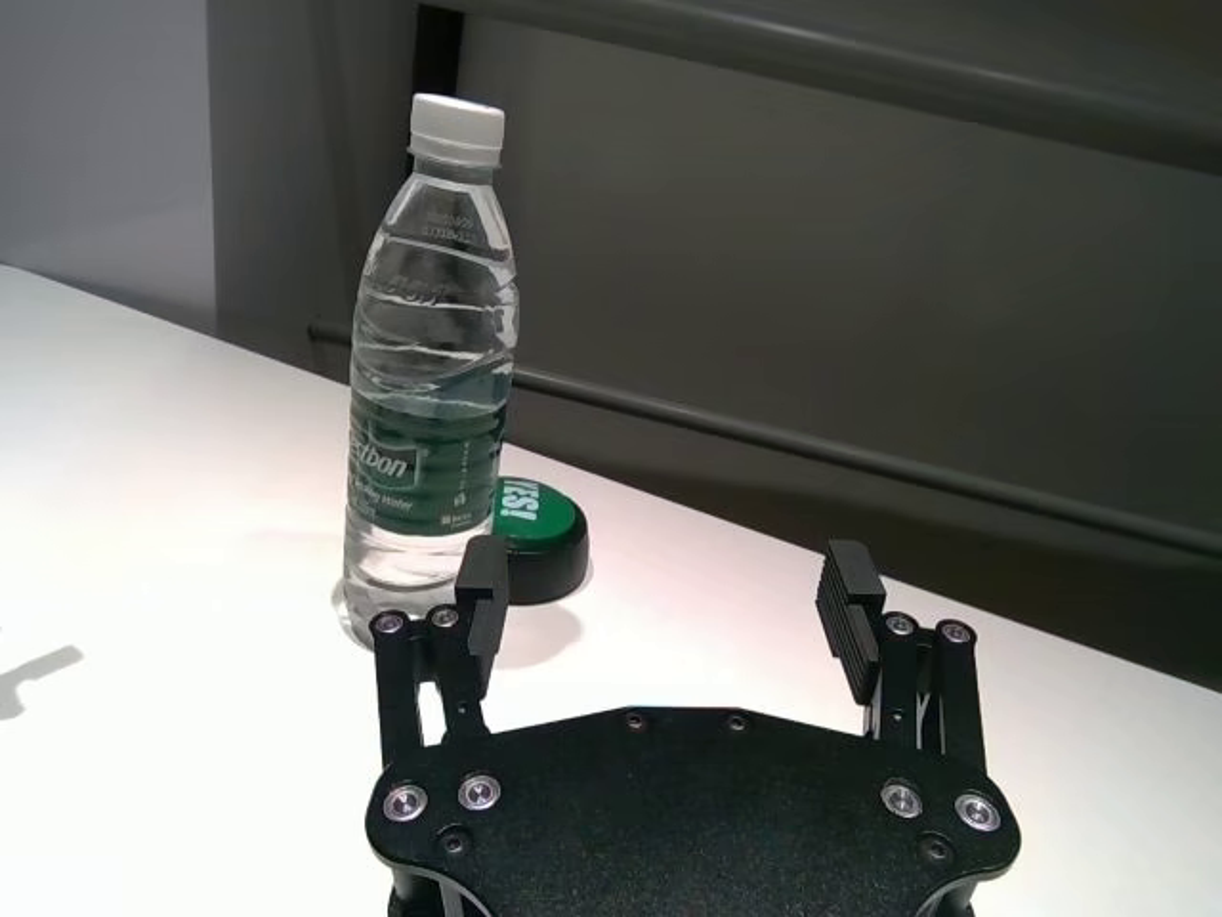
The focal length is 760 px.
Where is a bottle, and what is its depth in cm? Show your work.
Position in the image: (422, 383)
Opposite edges: (349, 364), (510, 385)
Apparent span = √((510 - 349)² + (385 - 364)²) = 162 px
Actual span ≈ 6.1 cm
Distance from the camera = focal length × actual span / apparent span = 760 × 6.1 / 162 = 28.6 cm
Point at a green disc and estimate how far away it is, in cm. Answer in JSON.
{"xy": [545, 520], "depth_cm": 39.2}
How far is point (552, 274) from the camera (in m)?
0.931
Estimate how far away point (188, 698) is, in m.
0.290
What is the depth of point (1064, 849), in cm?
30.9
